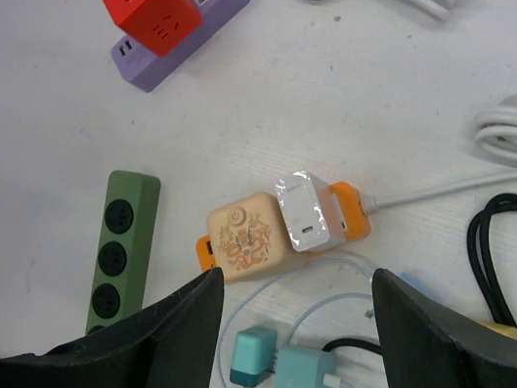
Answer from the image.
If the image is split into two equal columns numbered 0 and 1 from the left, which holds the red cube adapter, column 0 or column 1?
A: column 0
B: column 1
A: column 0
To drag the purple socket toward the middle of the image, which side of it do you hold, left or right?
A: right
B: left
A: right
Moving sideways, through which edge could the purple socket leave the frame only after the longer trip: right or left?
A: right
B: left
A: right
